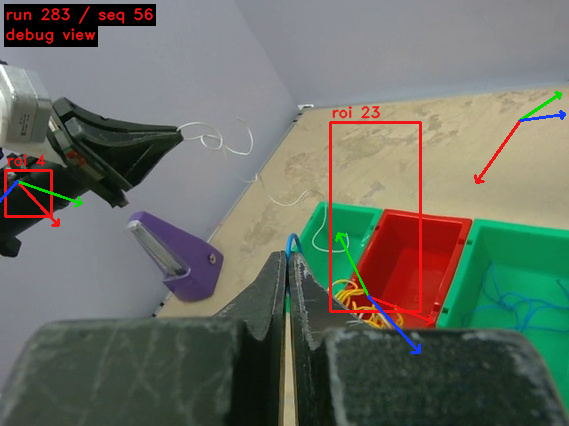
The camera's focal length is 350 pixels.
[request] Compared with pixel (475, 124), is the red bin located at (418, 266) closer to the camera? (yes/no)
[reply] yes
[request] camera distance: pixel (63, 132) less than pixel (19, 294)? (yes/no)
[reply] yes
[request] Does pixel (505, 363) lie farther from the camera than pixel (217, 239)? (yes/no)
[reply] no
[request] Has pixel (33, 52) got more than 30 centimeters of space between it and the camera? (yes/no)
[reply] yes
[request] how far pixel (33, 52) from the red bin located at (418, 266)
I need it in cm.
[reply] Estimated: 73.1 centimeters.
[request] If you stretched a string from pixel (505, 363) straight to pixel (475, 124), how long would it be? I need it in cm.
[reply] I'd say 68.9 centimeters.
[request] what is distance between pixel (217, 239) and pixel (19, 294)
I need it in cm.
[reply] About 38.3 centimeters apart.
